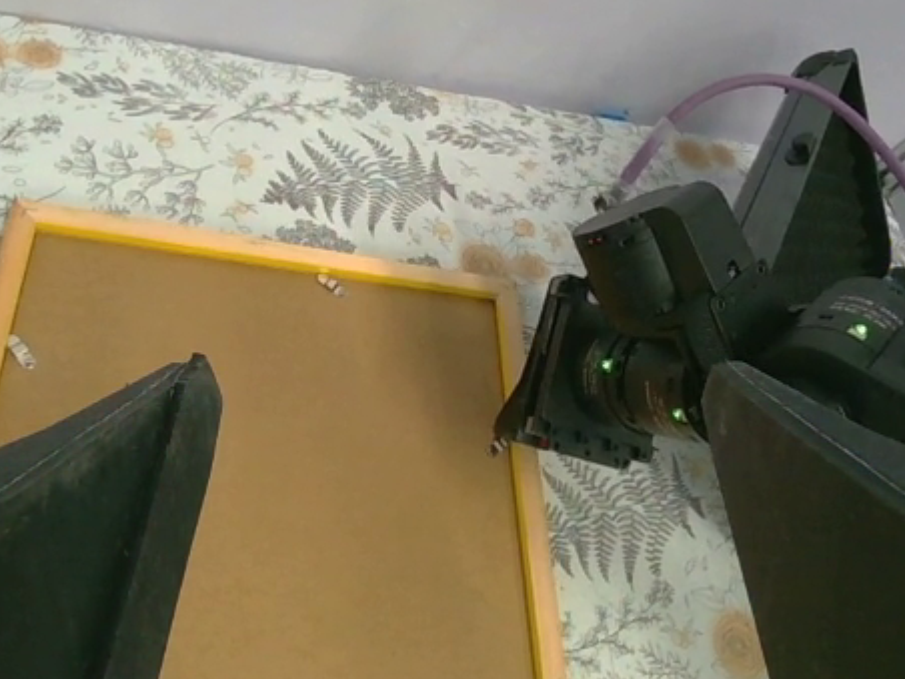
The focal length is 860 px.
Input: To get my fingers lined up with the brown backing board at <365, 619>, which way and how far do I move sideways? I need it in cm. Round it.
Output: It comes to 6 cm left.
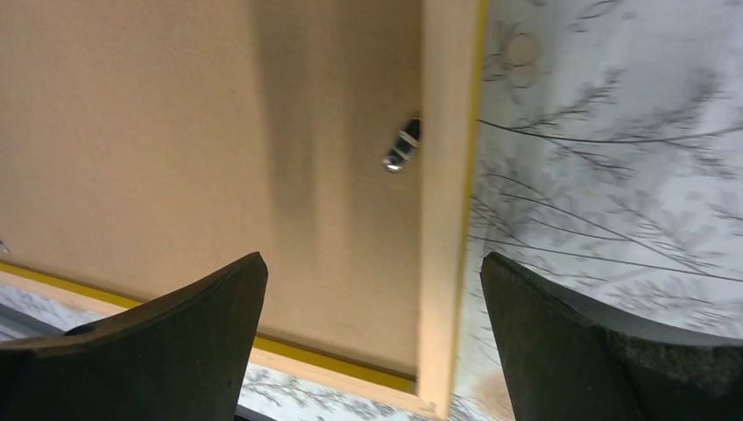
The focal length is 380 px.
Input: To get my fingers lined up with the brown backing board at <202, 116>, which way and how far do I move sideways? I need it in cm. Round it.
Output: It comes to 8 cm left.
